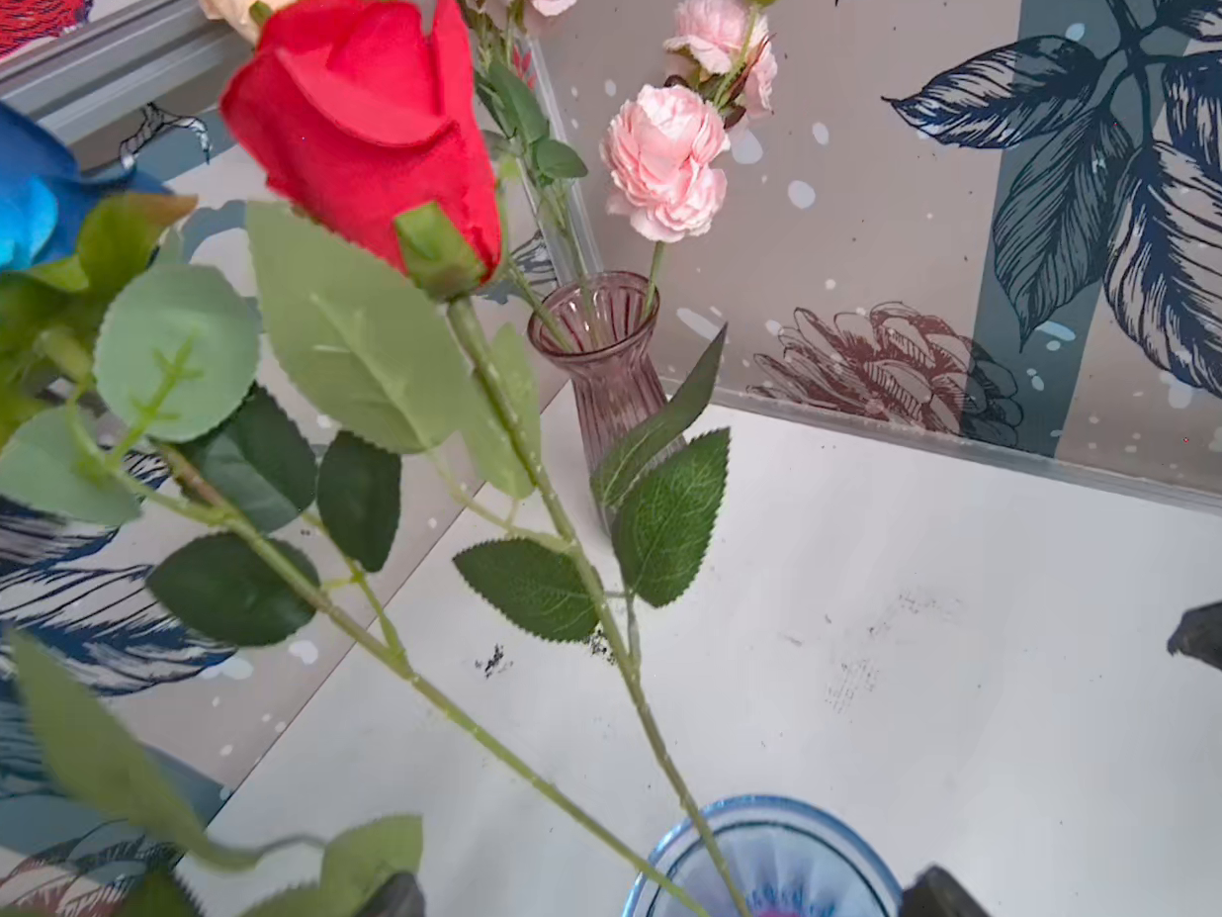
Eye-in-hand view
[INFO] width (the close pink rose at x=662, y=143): 56 mm
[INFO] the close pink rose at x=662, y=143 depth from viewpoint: 351 mm
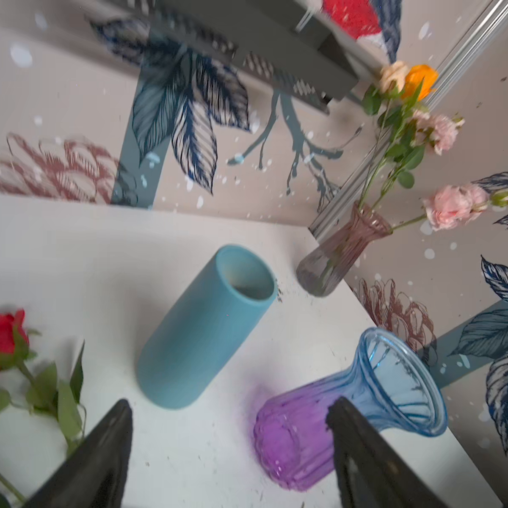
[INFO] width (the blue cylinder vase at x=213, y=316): 78 mm
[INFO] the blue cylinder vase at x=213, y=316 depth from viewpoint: 266 mm
